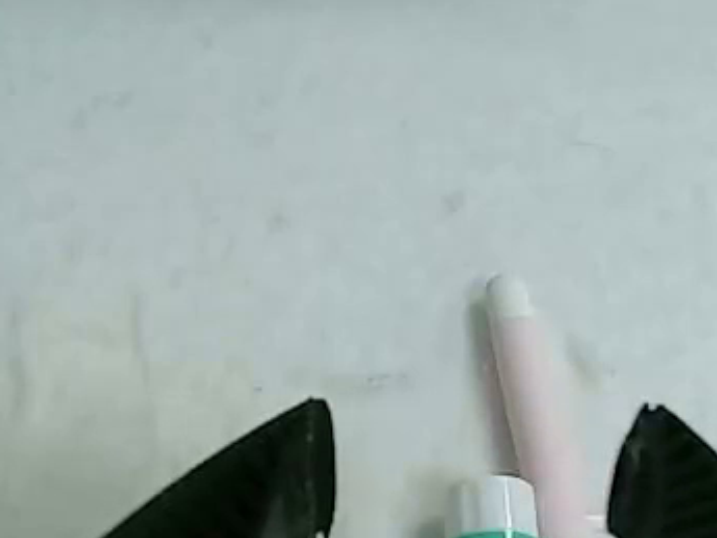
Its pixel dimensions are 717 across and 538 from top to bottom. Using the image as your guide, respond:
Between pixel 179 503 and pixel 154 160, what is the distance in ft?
0.83

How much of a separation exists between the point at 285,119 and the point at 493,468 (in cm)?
16.3

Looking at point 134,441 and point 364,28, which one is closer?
point 134,441

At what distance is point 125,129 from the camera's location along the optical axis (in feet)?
1.18

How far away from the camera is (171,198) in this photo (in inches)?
13.38

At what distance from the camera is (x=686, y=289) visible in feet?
1.07

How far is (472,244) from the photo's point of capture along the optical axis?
33.3 centimetres

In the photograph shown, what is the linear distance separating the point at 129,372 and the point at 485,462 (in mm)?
113

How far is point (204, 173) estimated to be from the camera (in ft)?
1.14

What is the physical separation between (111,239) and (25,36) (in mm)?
112

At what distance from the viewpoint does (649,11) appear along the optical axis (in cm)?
42.1

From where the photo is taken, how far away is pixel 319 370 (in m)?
0.30

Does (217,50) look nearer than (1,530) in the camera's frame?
No

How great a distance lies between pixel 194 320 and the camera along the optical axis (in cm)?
30.7

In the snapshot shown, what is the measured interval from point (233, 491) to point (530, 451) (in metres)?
0.17

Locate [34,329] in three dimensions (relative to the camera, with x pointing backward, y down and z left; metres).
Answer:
(-0.303, 0.019, 0.102)

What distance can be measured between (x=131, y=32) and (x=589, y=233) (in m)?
0.20

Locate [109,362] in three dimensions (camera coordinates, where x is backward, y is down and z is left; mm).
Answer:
(-296, 29, 78)

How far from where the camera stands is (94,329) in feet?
1.00

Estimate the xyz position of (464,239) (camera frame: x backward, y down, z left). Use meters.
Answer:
(-0.334, -0.010, -0.038)
